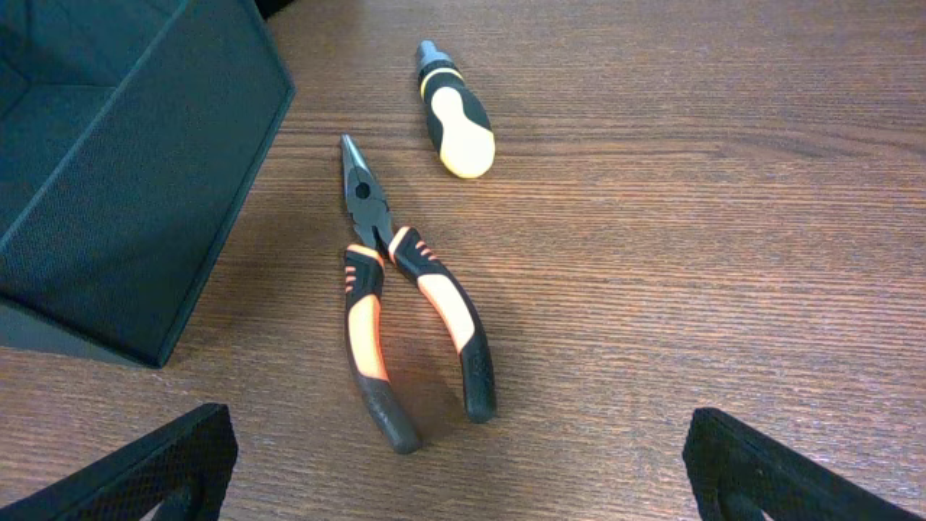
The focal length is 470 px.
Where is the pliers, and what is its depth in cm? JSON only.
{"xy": [400, 245], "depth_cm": 20.6}
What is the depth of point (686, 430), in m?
0.17
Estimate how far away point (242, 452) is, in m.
0.18
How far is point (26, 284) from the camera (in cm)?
15.1
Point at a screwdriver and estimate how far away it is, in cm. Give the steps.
Pixel: (457, 120)
Endpoints: (427, 118), (475, 98)
Size in the image = √((475 − 427)² + (118 − 98)²) = 52 px
Physical size ≈ 2.5 cm
Distance = focal length × physical size / size in the image = 470 × 2.5 / 52 = 22.6 cm
